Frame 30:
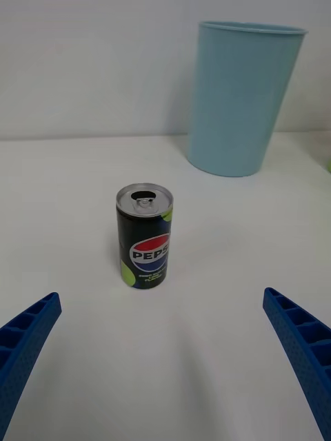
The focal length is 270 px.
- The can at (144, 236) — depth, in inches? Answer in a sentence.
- In this image, the depth of the can at (144, 236) is roughly 9.3 inches.
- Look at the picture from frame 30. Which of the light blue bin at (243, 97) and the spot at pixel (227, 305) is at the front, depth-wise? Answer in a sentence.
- Of the spot at pixel (227, 305) and the light blue bin at (243, 97), the one nearer the lens is the spot at pixel (227, 305).
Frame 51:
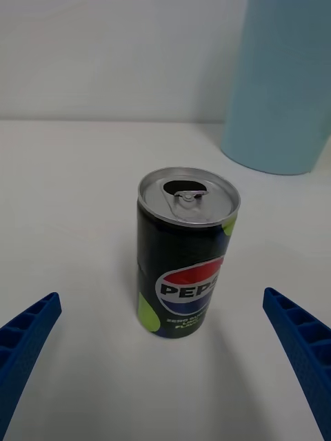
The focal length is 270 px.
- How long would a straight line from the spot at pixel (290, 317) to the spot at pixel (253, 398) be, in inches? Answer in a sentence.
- Between the spot at pixel (290, 317) and the spot at pixel (253, 398), the distance is 2.4 inches.
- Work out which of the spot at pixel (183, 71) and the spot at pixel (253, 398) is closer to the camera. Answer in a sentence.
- For the spot at pixel (183, 71) versus the spot at pixel (253, 398), closer to the camera is the spot at pixel (253, 398).
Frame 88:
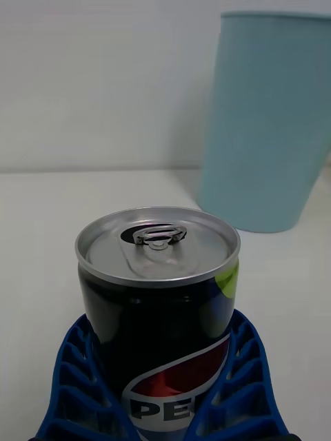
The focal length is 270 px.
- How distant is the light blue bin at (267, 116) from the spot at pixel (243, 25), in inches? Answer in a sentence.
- Going straight from the spot at pixel (243, 25) to the light blue bin at (267, 116) covers 3.3 inches.
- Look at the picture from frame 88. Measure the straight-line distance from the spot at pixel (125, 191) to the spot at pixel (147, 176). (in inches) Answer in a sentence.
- The distance separating the spot at pixel (125, 191) and the spot at pixel (147, 176) is roughly 2.5 inches.
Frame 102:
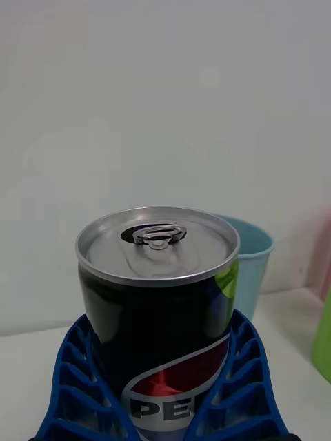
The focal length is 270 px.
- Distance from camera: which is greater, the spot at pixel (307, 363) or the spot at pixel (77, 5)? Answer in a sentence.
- Measured from the camera, the farther of the spot at pixel (307, 363) and the spot at pixel (77, 5) is the spot at pixel (307, 363).
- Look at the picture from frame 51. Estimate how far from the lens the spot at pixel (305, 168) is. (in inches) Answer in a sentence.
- Relative to the camera, the spot at pixel (305, 168) sits at a depth of 14.8 inches.
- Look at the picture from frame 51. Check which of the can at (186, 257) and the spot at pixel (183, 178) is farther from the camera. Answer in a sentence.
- Checking the can at (186, 257) against the spot at pixel (183, 178), the farther from the camera turns out to be the spot at pixel (183, 178).
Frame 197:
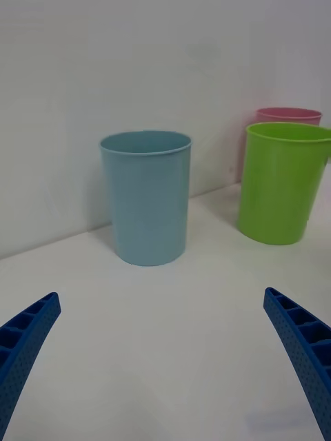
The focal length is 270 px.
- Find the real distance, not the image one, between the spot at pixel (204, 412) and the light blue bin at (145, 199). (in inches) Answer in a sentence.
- The 3D distance between the spot at pixel (204, 412) and the light blue bin at (145, 199) comes to 11.7 inches.
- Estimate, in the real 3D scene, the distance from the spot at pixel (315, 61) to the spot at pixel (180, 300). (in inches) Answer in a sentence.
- The estimated distance from the spot at pixel (180, 300) to the spot at pixel (315, 61) is 32.1 inches.
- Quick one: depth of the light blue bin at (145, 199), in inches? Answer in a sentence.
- Looking through the camera, the light blue bin at (145, 199) is about 17.5 inches away.
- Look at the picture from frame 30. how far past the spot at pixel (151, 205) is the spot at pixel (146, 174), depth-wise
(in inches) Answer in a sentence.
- The range offset of the spot at pixel (146, 174) beyond the spot at pixel (151, 205) is 9.8 inches.
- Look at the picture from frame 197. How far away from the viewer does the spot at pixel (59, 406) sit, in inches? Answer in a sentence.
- The camera's distance to the spot at pixel (59, 406) comes out to 11.9 inches.
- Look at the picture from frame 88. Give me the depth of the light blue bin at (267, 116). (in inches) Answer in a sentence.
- The distance from the camera to the light blue bin at (267, 116) is 10.5 inches.
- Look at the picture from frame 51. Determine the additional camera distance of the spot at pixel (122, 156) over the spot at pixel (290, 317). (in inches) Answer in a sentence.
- The offset in depth of the spot at pixel (122, 156) relative to the spot at pixel (290, 317) is 10.7 inches.
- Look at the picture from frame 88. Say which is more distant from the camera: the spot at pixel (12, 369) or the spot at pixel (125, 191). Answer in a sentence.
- For the spot at pixel (12, 369) versus the spot at pixel (125, 191), the deeper object is the spot at pixel (125, 191).
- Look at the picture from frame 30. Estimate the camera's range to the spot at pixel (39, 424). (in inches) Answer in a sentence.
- The spot at pixel (39, 424) appears at a camera distance of 7.3 inches.
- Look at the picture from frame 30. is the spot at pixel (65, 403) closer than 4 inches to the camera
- no
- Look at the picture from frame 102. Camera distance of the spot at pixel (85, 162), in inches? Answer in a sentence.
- Measured from the camera, the spot at pixel (85, 162) is 15.8 inches away.
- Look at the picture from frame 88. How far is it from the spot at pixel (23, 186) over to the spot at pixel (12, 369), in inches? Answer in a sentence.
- Measured in 3D, the distance from the spot at pixel (23, 186) to the spot at pixel (12, 369) is 11.8 inches.
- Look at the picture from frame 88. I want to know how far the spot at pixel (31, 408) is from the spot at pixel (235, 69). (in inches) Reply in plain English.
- Straight-line distance, the spot at pixel (31, 408) to the spot at pixel (235, 69): 12.6 inches.
